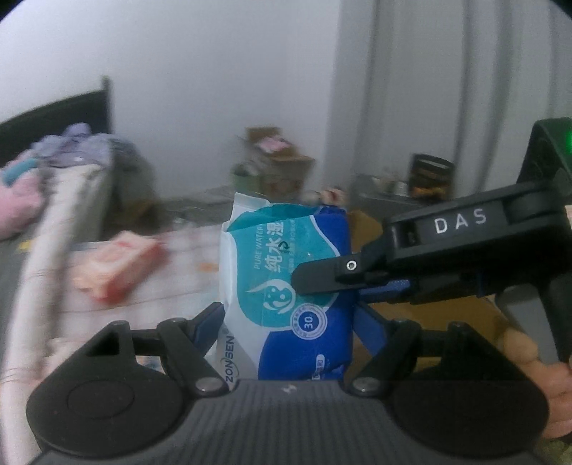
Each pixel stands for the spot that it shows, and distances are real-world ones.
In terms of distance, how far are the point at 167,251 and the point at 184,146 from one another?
145.1cm

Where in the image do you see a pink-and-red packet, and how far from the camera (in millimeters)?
(118, 264), 424 millimeters

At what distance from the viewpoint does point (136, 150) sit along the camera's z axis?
1.480m

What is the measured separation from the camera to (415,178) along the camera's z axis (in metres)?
1.095

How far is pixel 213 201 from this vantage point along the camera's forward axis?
1.836 meters

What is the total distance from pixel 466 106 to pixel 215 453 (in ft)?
5.002

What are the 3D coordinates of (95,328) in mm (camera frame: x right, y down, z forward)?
(-329, 145, 352)

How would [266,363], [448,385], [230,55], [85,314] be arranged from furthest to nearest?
[230,55] > [85,314] > [266,363] > [448,385]

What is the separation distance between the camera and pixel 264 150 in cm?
170.3

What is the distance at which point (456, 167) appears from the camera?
3.801 ft

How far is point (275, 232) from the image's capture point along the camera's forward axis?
0.146 metres

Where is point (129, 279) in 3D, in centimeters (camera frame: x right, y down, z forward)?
(-29.9, 6.7, 43.8)

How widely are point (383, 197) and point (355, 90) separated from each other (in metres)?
0.864

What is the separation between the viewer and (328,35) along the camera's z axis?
1.251m

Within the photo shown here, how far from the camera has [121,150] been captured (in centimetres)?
132.3

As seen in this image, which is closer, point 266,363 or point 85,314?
point 266,363

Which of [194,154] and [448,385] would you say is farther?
[194,154]

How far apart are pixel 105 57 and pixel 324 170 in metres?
1.710
